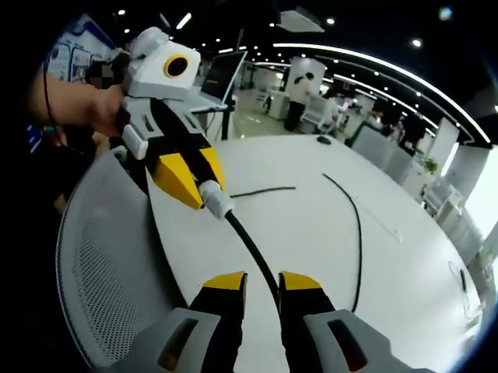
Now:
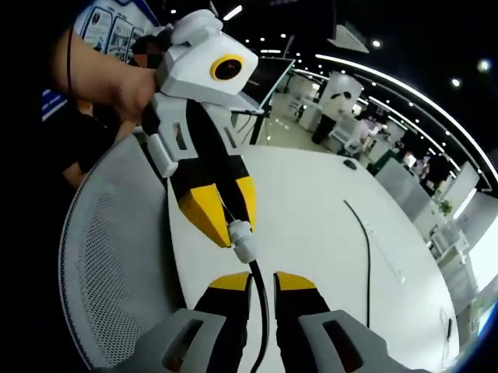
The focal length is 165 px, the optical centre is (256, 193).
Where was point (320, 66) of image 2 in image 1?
[279, 54]
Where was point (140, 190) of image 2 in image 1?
[123, 200]
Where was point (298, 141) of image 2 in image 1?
[271, 131]
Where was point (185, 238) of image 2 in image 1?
[172, 234]
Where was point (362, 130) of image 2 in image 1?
[332, 107]
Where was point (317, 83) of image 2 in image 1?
[280, 72]
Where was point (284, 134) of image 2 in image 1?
[257, 129]
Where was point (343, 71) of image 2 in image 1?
[303, 55]
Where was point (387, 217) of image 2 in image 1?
[371, 182]
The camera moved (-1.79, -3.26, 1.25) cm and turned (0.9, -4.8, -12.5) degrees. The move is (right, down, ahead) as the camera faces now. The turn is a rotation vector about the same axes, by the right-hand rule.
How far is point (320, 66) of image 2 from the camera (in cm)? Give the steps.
Match in image 1: (279, 54)
Lens distortion: too large to triangulate
Estimated depth ≈ 424.3 cm
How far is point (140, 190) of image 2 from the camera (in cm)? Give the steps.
Match in image 1: (123, 200)
Lens distortion: too large to triangulate
Estimated depth ≈ 25.8 cm
